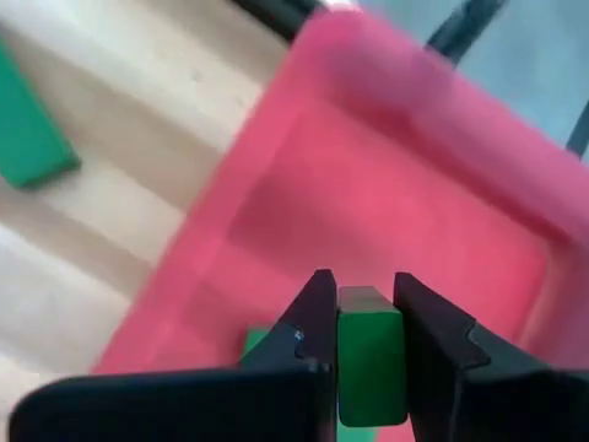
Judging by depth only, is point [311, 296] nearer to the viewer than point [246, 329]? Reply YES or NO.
YES.
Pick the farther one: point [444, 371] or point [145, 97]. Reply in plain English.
I'd go with point [145, 97].
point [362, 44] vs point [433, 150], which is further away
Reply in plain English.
The more distant is point [433, 150].
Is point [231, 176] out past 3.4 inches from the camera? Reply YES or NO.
YES.
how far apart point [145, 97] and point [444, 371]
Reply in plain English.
Just about 7.1 inches.
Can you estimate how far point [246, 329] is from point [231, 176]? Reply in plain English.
Somewhere around 2.9 inches.
